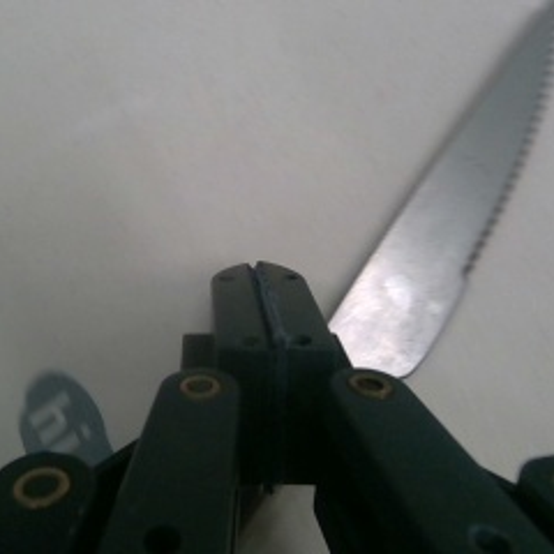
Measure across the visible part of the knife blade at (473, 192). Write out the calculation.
Actual size ≈ 1.8 cm
Edges: (432, 166), (502, 211)
Size in the image = √((502 − 432)² + (211 − 166)²) = 83 px
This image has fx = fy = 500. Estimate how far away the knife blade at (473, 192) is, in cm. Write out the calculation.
Distance = focal length × actual size / size in the image = 500 × 1.8 / 83 = 10.8 cm
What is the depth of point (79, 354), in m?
0.113
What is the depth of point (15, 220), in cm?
12.1
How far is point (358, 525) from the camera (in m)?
0.061
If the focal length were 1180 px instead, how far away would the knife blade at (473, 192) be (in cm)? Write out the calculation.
Distance = focal length × actual size / size in the image = 1180 × 1.8 / 83 = 25.6 cm
